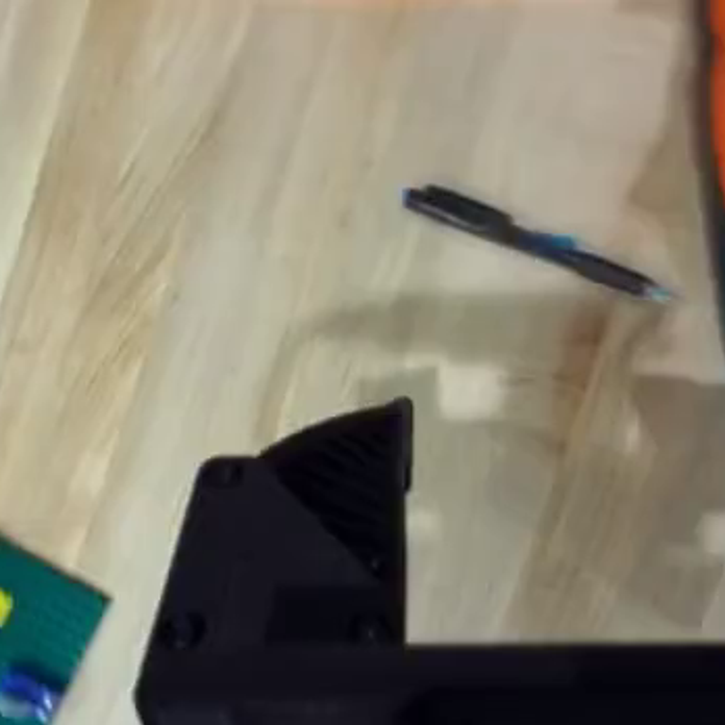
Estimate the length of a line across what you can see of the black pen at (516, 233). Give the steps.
Real size ≈ 14.3 cm
Edges: (407, 192), (673, 294)
Size in pixels = √((673 − 407)² + (294 − 192)²) = 285 px
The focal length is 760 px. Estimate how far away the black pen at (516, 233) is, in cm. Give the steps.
Distance from the camera = focal length × real size / size in pixels = 760 × 14.3 / 285 = 38.1 cm
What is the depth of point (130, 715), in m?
0.42
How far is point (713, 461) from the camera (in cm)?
37.5
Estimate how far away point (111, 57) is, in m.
0.42
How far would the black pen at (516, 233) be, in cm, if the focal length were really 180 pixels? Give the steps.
Distance from the camera = focal length × real size / size in pixels = 180 × 14.3 / 285 = 9.0 cm
